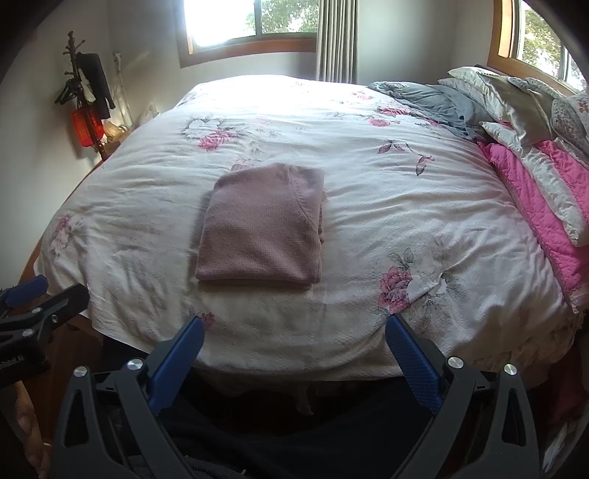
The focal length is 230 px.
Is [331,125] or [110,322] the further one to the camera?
[331,125]

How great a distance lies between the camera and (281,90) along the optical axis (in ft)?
3.22

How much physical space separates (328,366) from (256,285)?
18.2 centimetres

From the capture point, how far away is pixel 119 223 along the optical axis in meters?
0.42

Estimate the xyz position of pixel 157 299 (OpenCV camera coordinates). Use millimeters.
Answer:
(-252, 87, 358)

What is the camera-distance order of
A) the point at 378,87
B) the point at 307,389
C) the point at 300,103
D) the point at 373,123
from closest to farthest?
the point at 307,389, the point at 373,123, the point at 300,103, the point at 378,87

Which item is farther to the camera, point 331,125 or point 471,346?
point 331,125

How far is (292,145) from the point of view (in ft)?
2.00

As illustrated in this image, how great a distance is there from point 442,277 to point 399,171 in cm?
30.7

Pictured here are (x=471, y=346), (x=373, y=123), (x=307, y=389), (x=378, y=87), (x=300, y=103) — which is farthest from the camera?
(x=378, y=87)

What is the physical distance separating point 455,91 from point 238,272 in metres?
1.36

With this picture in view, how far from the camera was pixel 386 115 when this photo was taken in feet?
2.47

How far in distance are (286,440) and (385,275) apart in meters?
0.32

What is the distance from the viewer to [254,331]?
0.35 meters

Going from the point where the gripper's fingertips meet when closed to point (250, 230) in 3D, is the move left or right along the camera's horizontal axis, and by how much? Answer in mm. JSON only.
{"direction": "left", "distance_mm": 76}

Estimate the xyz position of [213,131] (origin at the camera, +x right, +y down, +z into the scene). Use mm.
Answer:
(-266, -393, 636)

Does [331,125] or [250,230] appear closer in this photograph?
[250,230]

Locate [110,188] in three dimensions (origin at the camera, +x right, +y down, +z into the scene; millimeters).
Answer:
(-531, -181, 477)

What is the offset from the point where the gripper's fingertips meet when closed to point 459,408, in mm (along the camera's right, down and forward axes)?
(52, 14, -84)

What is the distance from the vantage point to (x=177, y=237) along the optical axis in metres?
0.40

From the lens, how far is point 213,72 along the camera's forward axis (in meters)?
1.58

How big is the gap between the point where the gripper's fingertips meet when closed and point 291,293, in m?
0.24

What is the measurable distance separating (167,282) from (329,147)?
53.6 cm

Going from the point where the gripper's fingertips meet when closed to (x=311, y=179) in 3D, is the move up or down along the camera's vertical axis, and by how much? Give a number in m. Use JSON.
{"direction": "up", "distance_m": 0.181}

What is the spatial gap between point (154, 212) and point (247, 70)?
198.8 centimetres

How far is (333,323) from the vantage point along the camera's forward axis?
0.34 meters

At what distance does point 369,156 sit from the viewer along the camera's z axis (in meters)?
0.57
